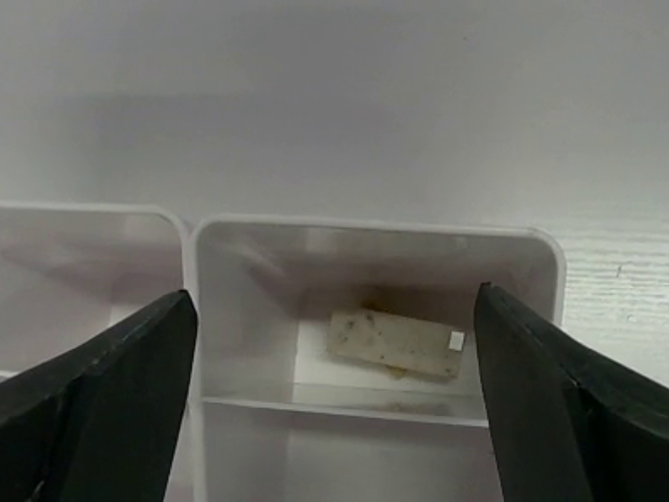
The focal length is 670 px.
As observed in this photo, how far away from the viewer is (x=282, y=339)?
26.9cm

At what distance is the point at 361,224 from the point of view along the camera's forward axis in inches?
6.64

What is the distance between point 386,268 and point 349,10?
161mm

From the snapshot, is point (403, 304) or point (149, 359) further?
point (403, 304)

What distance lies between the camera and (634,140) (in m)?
0.294

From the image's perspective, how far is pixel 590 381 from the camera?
3.58 inches

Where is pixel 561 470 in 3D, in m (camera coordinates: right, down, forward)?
(0.030, 0.029, 0.088)

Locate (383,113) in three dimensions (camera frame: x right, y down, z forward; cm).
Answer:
(2.4, -6.7, 31.9)

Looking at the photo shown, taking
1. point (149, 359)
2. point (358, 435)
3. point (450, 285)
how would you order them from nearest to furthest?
point (149, 359) < point (450, 285) < point (358, 435)

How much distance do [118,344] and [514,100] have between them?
0.246 m

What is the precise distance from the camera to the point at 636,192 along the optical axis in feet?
0.950

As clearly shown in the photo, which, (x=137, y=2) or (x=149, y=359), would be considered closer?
(x=149, y=359)

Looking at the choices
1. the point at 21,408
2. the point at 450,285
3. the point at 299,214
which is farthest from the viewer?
the point at 299,214

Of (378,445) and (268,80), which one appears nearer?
(378,445)

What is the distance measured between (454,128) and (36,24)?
239 mm

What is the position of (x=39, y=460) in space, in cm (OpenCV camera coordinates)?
(-3.5, 2.5, 8.1)

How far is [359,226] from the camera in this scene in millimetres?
169

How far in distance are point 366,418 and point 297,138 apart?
0.136 m

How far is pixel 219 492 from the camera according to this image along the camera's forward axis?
20.5cm

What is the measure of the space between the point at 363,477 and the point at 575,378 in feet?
0.694

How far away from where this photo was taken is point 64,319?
0.283 meters

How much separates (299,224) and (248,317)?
2.37 inches

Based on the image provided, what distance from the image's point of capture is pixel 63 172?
34.6 cm
